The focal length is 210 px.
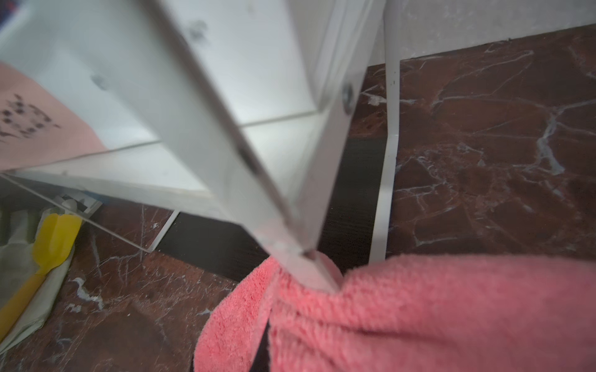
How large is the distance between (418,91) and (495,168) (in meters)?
0.150

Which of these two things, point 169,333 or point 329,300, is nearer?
point 329,300

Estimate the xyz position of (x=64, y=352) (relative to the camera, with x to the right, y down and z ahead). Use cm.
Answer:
(-28.2, 19.2, 25.9)

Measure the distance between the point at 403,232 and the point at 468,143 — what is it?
124 millimetres

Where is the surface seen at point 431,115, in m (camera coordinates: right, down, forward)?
(0.177, -0.084, 0.265)

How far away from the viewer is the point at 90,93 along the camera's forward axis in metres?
0.066

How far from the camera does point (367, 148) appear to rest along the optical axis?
27.1cm

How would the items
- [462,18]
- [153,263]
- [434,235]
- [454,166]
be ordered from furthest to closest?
1. [462,18]
2. [153,263]
3. [454,166]
4. [434,235]

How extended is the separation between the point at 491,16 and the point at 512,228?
1.069 ft

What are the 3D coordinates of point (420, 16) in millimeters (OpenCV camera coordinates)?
(208, -258, 338)

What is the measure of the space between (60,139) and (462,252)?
26.5 centimetres

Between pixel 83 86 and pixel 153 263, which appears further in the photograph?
pixel 153 263

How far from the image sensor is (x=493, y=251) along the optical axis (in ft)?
0.538

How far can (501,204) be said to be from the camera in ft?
0.592

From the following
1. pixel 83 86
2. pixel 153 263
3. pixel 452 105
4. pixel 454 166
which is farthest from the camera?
pixel 153 263

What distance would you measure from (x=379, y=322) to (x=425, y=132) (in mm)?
256

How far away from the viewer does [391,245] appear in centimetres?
19.4

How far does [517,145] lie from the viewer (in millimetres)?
204

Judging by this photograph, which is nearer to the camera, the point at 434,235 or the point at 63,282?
the point at 434,235

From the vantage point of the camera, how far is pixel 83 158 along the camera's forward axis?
98mm

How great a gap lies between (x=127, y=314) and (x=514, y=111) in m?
0.499

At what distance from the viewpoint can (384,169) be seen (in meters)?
0.236

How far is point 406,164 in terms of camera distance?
0.238m
